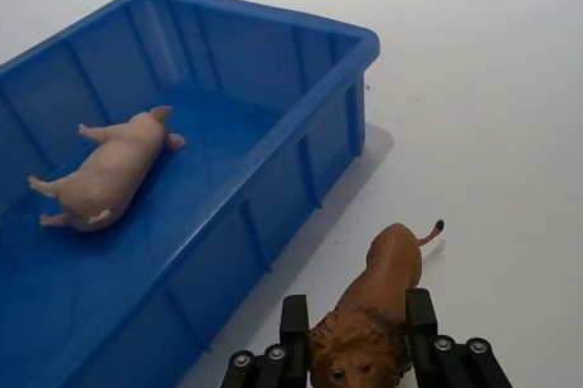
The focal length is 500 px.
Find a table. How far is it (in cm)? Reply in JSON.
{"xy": [572, 132], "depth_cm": 30.5}
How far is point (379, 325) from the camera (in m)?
0.162
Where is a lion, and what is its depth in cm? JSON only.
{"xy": [370, 323], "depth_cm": 16.2}
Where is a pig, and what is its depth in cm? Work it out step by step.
Position in the image: (107, 173)
Edge pixels: (45, 226), (165, 106)
Apparent span = sqrt((165 - 45)^2 + (226 - 106)^2) = 170 px
True span: about 9.3 cm
Depth = focal length * true span / apparent span = 500 * 9.3 / 170 = 27.4 cm
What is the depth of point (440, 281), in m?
0.238
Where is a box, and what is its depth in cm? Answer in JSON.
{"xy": [309, 154], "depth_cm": 24.1}
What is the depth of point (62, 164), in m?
0.301
